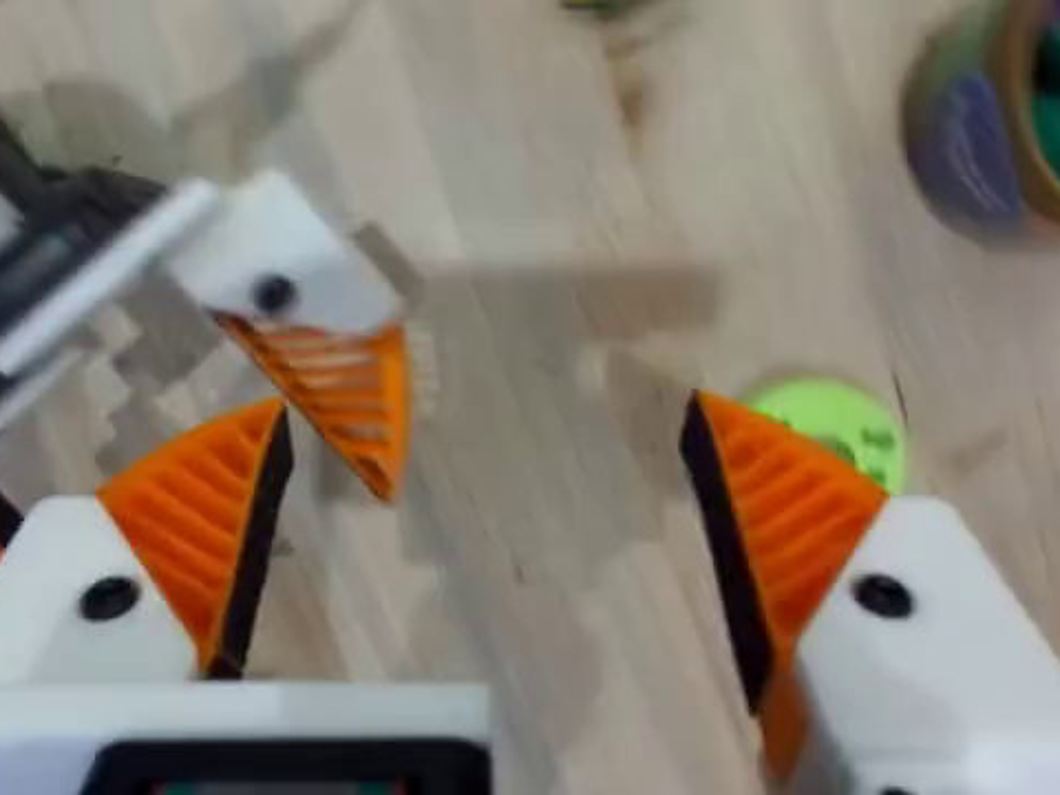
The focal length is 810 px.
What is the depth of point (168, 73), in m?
0.38
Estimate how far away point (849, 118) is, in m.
0.39
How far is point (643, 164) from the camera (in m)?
0.39
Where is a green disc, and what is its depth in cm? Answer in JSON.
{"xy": [822, 407], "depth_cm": 38.6}
